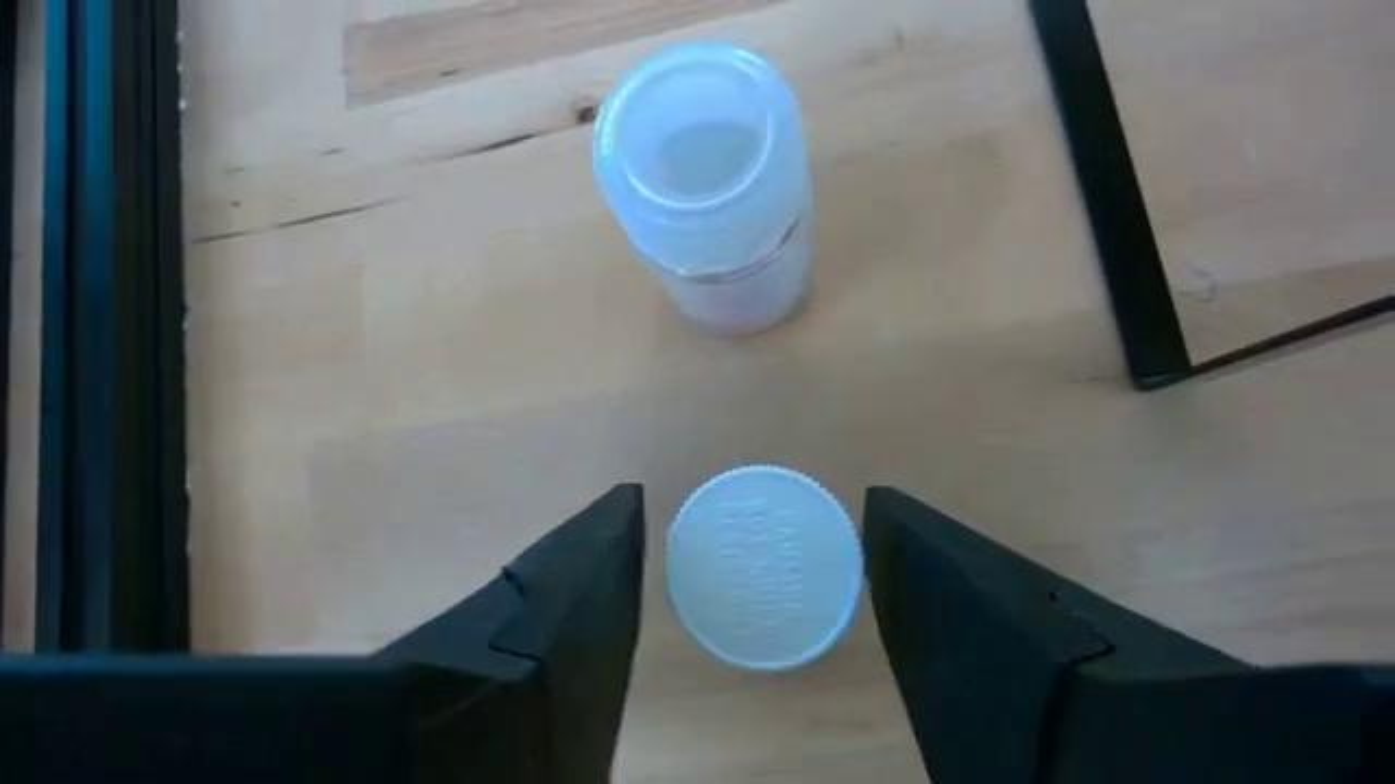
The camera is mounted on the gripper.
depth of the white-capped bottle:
9.4 cm
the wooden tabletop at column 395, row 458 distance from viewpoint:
17.6 cm
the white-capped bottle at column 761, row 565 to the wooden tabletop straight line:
11.8 cm
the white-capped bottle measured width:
2.6 cm
